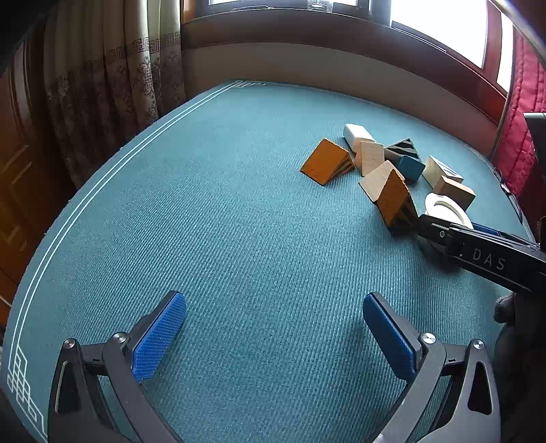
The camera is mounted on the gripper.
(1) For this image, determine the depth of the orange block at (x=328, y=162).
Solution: Approximately 0.179 meters.
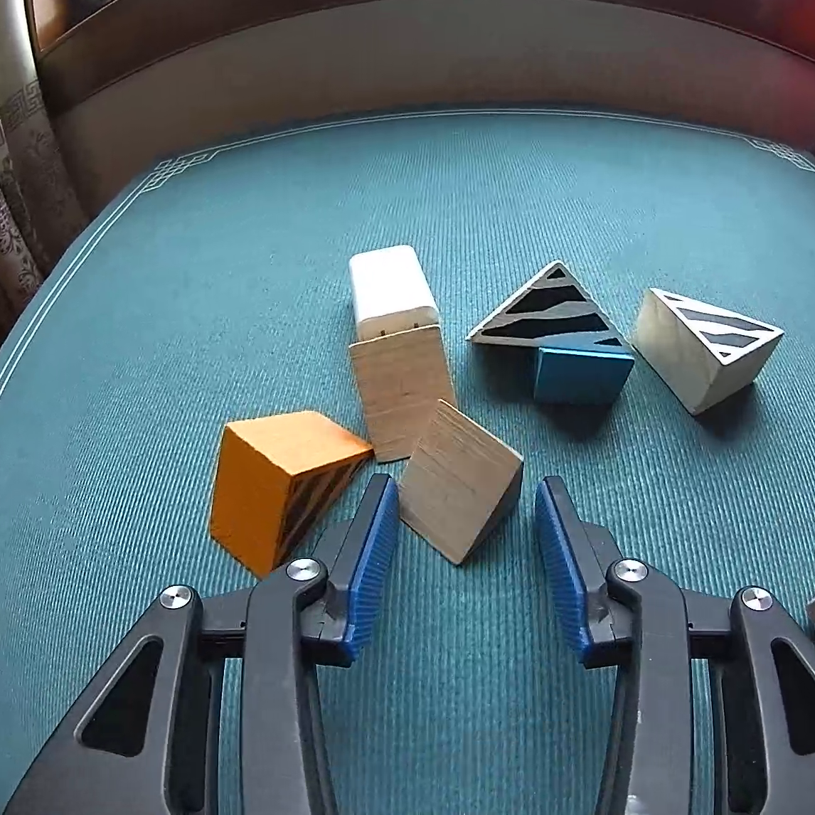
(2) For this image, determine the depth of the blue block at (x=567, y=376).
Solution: Approximately 0.136 meters.
